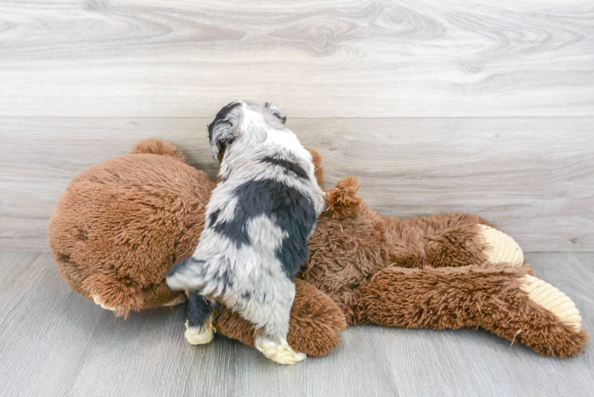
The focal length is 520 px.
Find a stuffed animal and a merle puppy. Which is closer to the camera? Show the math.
Stuffed animal: at (335, 277), depth ~ 70.5 cm
Merle puppy: at (252, 228), depth ~ 59.7 cm
Depths: 59.7 < 70.5
Closer to the camera: merle puppy
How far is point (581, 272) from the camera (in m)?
0.83
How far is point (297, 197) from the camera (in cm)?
63.2
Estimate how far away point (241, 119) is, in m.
0.68
